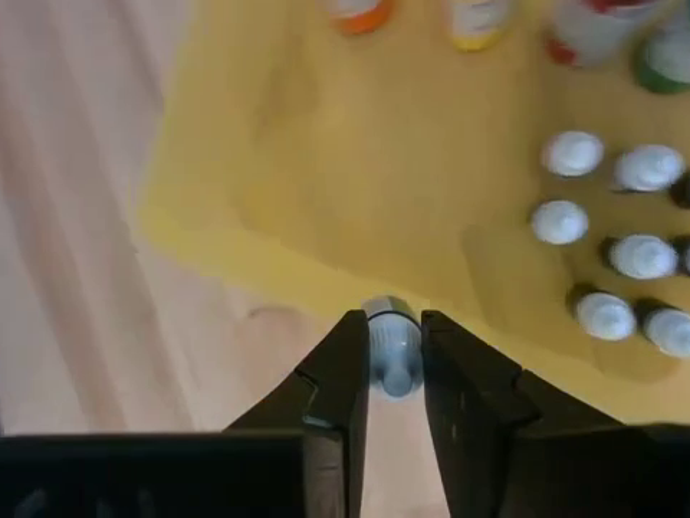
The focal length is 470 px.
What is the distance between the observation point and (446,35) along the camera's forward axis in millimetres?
220

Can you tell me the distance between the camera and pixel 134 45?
26.1 centimetres

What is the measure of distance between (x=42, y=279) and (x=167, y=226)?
0.10m

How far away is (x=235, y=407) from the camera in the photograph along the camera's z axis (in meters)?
0.27

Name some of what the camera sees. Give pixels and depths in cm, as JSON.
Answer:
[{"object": "white-capped bottles", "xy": [649, 259], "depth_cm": 17.0}, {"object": "small white-capped food coloring bottle", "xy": [391, 350], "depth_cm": 10.0}]

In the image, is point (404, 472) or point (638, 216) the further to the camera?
point (404, 472)

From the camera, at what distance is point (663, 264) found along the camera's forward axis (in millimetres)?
168

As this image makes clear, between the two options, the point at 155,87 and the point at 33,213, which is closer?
the point at 155,87

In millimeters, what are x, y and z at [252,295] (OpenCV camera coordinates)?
(-51, 20, 258)

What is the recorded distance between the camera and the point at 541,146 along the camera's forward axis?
215mm

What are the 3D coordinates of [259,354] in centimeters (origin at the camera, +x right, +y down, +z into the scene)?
(-4.7, 5.3, 26.1)

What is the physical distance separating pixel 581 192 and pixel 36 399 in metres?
0.34

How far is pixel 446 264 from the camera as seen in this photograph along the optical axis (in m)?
0.23

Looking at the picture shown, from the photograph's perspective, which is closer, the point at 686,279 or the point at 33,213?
the point at 686,279

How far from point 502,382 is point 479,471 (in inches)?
0.56

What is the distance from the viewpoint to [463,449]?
0.256ft

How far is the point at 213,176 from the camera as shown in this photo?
25.7cm

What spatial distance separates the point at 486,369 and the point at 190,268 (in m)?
0.22
